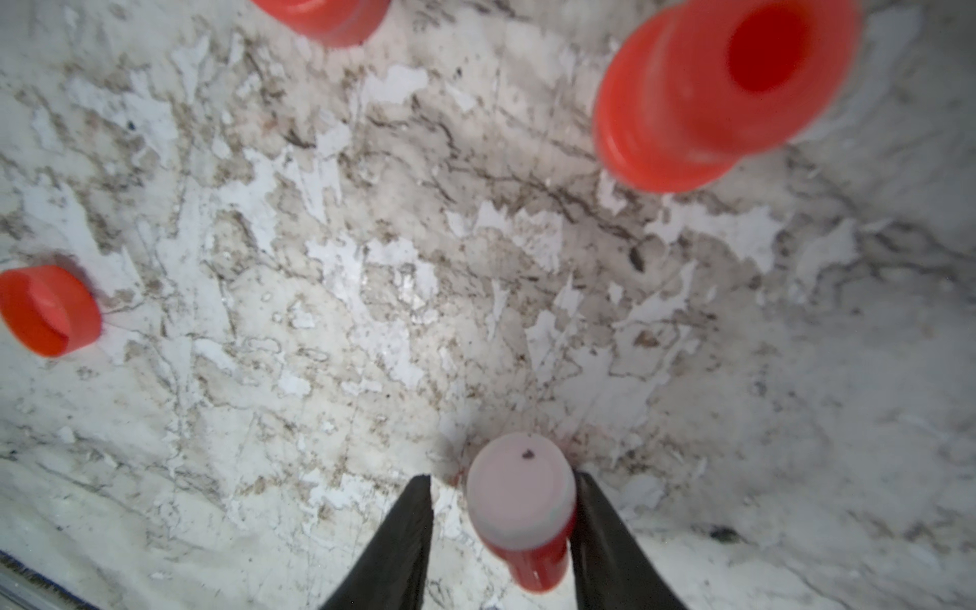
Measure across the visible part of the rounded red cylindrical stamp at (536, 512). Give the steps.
Physical size: about 2.4 cm
Opposite edges: (469, 512), (575, 512)
Size in the image = 575 - 469 = 106 px
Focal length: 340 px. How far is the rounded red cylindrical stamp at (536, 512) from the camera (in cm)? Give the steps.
Distance = focal length * physical size / size in the image = 340 * 2.4 / 106 = 7.7 cm
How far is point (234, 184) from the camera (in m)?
0.088
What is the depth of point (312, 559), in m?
0.127
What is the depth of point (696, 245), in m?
0.075
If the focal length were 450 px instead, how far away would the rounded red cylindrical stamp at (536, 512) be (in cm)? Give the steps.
Distance = focal length * physical size / size in the image = 450 * 2.4 / 106 = 10.2 cm
